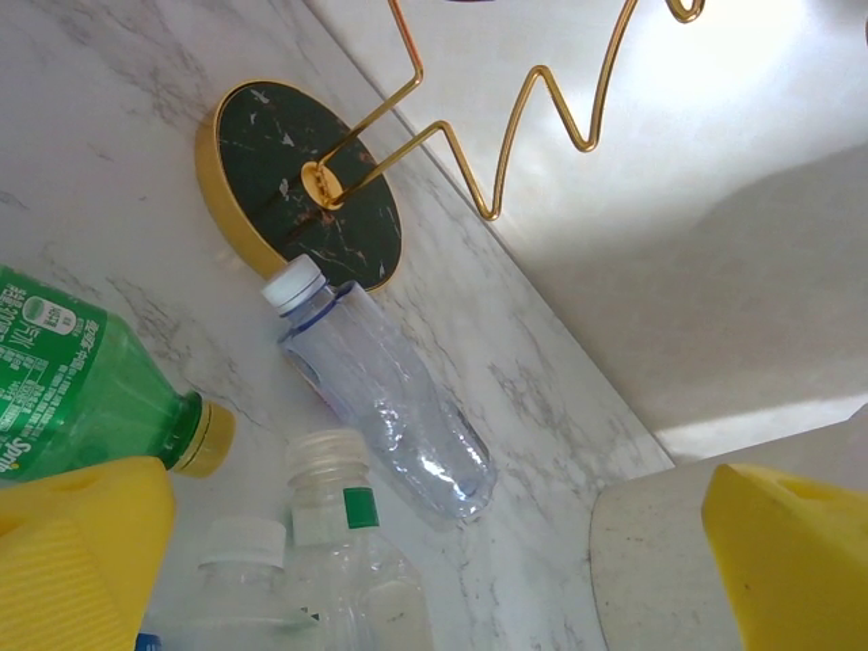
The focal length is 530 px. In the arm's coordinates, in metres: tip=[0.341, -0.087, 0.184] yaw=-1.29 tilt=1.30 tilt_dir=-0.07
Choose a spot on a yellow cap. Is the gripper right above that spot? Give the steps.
Yellow cap: at (209, 446)
Where the gripper would land: (59, 582)
Gap right in the picture ~ 0.021 m
Gap up in the picture ~ 0.046 m
Picture right, in the arm's axes = (cos(yaw), sin(yaw)) = (cos(-1.29), sin(-1.29)) = (0.277, -0.961)
Picture up, in the arm's axes = (-sin(yaw), cos(yaw)) = (0.961, 0.277)
Move = gap right * picture right + gap up * picture up = 0.021 * (0.277, -0.961) + 0.046 * (0.961, 0.277) = (0.050, -0.007) m
New position = tip + move = (0.341, -0.087) + (0.050, -0.007) = (0.391, -0.094) m
Length of the move = sqrt(0.050**2 + (-0.007)**2) = 0.050 m
Lined up (within 0.02 m)? 0.050 >= 0.02, so no
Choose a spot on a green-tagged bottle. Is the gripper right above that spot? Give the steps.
Green-tagged bottle: at (86, 399)
Where the gripper would land: (59, 582)
Gap right in the picture ~ -0.031 m, after correcting for the viewing angle (in raw pixels, the point is right of the landing spot)
Gap up in the picture ~ 0.039 m
Picture right, in the arm's axes = (cos(yaw), sin(yaw)) = (cos(-1.29), sin(-1.29)) = (0.277, -0.961)
Picture up, in the arm's axes = (-sin(yaw), cos(yaw)) = (0.961, 0.277)
Move = gap right * picture right + gap up * picture up = -0.031 * (0.277, -0.961) + 0.039 * (0.961, 0.277) = (0.029, 0.041) m
New position = tip + move = (0.341, -0.087) + (0.029, 0.041) = (0.370, -0.046) m
Length of the move = sqrt(0.029**2 + 0.041**2) = 0.050 m
Lined up (within 0.02 m)? 0.050 >= 0.02, so no
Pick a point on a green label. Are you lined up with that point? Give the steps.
Green label: at (360, 502)
Where the gripper would land: (59, 582)
Gap right in the picture ~ 0.099 m
Gap up in the picture ~ 0.044 m
Picture right, in the arm's axes = (cos(yaw), sin(yaw)) = (cos(-1.29), sin(-1.29)) = (0.277, -0.961)
Picture up, in the arm's axes = (-sin(yaw), cos(yaw)) = (0.961, 0.277)
Move = gap right * picture right + gap up * picture up = 0.099 * (0.277, -0.961) + 0.044 * (0.961, 0.277) = (0.070, -0.083) m
New position = tip + move = (0.341, -0.087) + (0.070, -0.083) = (0.411, -0.170) m
Length of the move = sqrt(0.070**2 + (-0.083)**2) = 0.109 m
Lined up (within 0.02 m)? 0.109 >= 0.02, so no
